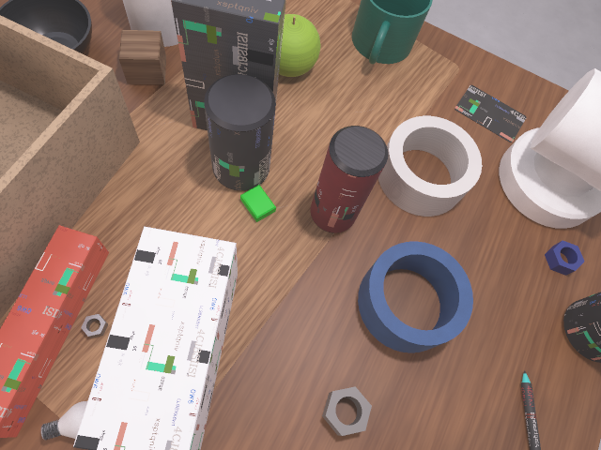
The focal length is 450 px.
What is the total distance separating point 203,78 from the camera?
1.510 feet

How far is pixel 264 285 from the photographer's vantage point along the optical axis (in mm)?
475

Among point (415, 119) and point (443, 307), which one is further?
point (415, 119)

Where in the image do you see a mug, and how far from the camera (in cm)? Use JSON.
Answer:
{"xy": [389, 27], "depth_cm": 55.9}

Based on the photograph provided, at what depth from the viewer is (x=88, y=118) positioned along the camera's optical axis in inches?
16.49

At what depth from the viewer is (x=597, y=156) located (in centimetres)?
44.6

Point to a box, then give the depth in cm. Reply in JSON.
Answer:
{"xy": [162, 346], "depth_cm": 34.5}

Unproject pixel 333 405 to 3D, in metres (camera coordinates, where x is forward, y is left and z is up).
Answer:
(0.416, -0.031, -0.166)

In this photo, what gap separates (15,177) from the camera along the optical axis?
14.39 inches

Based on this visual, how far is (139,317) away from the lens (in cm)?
35.2

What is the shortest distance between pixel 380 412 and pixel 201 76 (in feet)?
1.234

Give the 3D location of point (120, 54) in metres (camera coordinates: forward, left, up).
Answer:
(0.519, 0.206, 0.195)

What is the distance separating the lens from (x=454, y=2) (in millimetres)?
1656

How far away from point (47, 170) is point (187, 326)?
0.190 metres

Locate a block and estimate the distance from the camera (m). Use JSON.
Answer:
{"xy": [143, 57], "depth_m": 0.521}

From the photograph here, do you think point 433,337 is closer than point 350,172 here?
No

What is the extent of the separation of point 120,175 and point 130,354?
0.238 meters

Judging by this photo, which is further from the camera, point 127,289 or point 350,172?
point 350,172

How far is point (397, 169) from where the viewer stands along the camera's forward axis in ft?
1.623

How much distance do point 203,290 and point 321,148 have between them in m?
0.258
